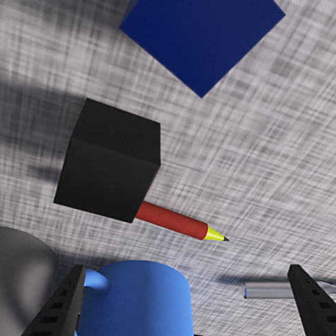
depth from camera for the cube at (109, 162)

125 millimetres

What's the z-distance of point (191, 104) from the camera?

150 millimetres

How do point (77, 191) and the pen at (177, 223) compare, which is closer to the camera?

point (77, 191)

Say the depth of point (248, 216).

197 millimetres

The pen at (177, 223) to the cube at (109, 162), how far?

75 millimetres

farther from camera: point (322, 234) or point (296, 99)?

point (322, 234)

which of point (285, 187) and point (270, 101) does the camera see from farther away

point (285, 187)

